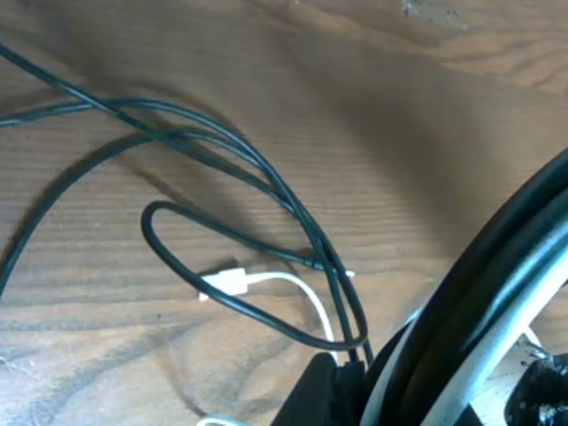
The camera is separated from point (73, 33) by 283 millimetres.
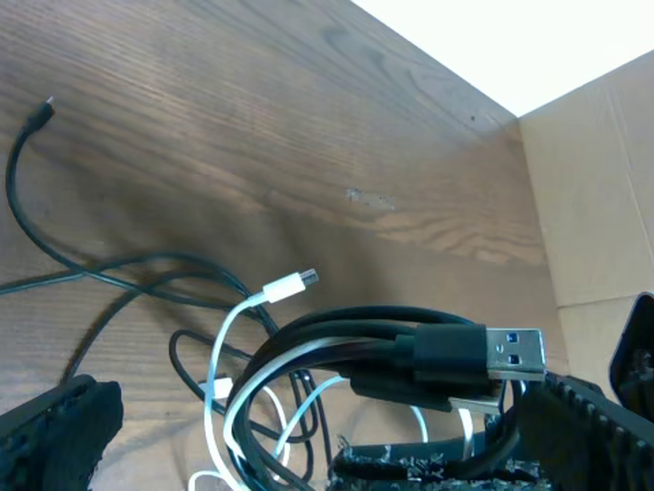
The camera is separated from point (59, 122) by 318 millimetres.
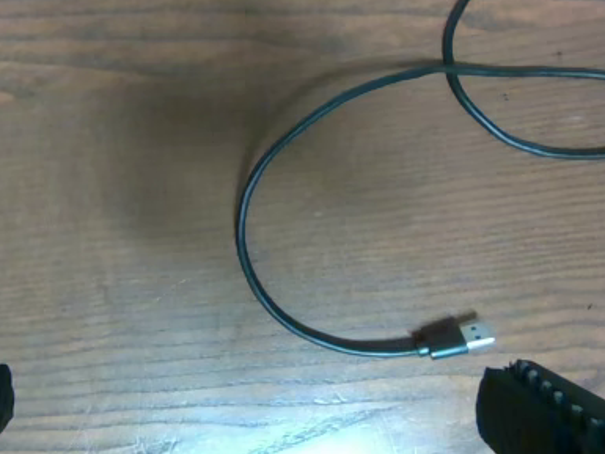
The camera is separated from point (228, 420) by 248 millimetres.
